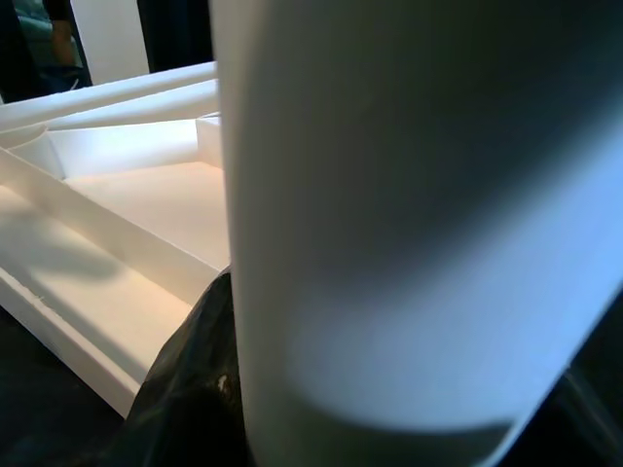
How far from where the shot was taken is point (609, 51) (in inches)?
1.69

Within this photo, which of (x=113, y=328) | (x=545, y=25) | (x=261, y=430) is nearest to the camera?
(x=545, y=25)

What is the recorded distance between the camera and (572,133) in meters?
0.05

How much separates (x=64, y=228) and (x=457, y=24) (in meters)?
0.24

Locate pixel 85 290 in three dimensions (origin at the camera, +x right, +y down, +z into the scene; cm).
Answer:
(-10.6, 2.9, 18.2)

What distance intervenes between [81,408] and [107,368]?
2.2cm

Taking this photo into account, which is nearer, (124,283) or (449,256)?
(449,256)

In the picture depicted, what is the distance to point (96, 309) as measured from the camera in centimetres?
17.1

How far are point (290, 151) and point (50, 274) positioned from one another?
188 mm

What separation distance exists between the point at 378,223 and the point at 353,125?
0.042 feet

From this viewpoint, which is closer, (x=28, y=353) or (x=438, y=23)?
(x=438, y=23)

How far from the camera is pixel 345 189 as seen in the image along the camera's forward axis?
1.98 inches

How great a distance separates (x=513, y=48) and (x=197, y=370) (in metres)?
0.06

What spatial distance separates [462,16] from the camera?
1.56 inches

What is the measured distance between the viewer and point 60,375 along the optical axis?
0.16 metres

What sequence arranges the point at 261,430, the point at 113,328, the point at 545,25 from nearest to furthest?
1. the point at 545,25
2. the point at 261,430
3. the point at 113,328

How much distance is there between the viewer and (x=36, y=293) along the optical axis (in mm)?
177

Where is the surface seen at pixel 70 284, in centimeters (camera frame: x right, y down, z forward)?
(-11.5, 2.7, 18.5)

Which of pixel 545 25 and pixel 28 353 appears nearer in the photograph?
pixel 545 25

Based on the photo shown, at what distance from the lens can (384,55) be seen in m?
0.04

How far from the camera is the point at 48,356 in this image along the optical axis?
16.2 centimetres

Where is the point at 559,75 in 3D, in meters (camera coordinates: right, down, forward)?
(0.028, -0.017, 0.044)

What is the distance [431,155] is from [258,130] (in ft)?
0.08
